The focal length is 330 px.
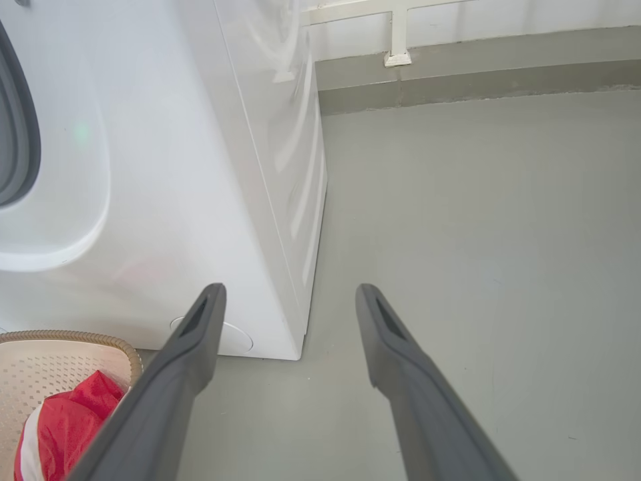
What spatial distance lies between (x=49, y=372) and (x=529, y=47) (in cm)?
123.9

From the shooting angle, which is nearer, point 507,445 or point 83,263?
point 83,263

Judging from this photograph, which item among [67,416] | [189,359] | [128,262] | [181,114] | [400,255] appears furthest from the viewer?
[400,255]

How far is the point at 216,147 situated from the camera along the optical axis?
19.6 cm

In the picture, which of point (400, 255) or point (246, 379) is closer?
point (246, 379)

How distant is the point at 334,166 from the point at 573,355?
52.5 centimetres

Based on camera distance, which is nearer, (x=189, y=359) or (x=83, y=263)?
(x=189, y=359)

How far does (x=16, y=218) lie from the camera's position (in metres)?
0.288

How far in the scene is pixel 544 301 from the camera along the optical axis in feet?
1.514

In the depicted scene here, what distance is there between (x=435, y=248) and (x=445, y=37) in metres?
0.733

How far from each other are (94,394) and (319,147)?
1.575 ft

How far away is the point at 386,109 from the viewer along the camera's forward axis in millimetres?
892

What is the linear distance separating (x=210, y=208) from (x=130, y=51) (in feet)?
0.355

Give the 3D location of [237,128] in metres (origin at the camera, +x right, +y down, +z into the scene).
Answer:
(-0.056, -0.075, 0.215)

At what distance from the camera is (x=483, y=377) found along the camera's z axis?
40.1cm

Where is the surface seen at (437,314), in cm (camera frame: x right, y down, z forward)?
(15.7, 10.2, 46.4)

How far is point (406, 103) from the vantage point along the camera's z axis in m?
0.888

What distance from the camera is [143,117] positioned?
183 millimetres

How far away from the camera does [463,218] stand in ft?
1.928

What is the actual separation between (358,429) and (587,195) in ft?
1.783

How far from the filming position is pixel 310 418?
0.385 meters

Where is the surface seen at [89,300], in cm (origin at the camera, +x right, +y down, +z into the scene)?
(-27.3, 7.2, 35.4)

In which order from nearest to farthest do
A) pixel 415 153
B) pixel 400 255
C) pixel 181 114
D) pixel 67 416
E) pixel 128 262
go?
pixel 181 114, pixel 128 262, pixel 67 416, pixel 400 255, pixel 415 153
